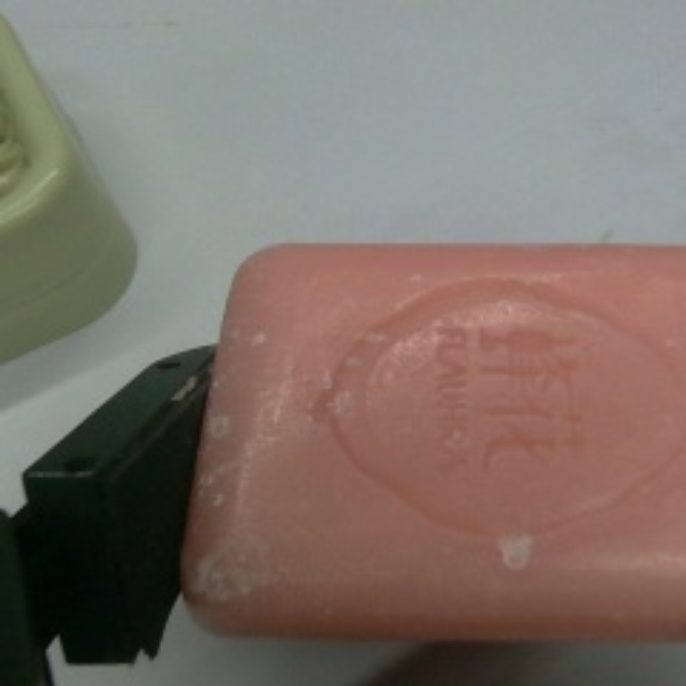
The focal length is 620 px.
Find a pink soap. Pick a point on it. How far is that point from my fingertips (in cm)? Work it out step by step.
Where the fingertips would meet: pixel (479, 378), depth ≈ 11.2 cm
Pink soap: pixel (504, 453), depth ≈ 6.4 cm
Forward = object depth - fingertip depth = 6.4 - 11.2 = -4.8 cm
Right of the fingertips ≈ -0.2 cm
Down from the fingertips ≈ 0.5 cm
Distance = √(forward² + right² + down²) = √((-4.8)² + (-0.2)² + 0.5²) = 4.8 cm
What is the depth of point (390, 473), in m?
0.064
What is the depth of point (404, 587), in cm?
6.1
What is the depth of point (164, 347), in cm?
13.9
